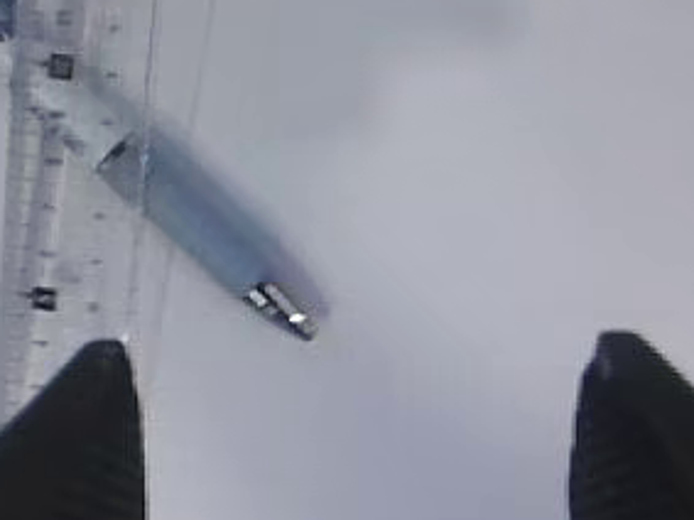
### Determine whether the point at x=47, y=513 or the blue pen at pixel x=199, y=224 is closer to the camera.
the point at x=47, y=513

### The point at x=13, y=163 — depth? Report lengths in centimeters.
25.4cm

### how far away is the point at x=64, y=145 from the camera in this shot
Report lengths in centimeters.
25.0cm

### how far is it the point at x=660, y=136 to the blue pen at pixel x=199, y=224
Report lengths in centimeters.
9.5cm

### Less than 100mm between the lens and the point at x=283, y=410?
no

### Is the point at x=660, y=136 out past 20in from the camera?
no

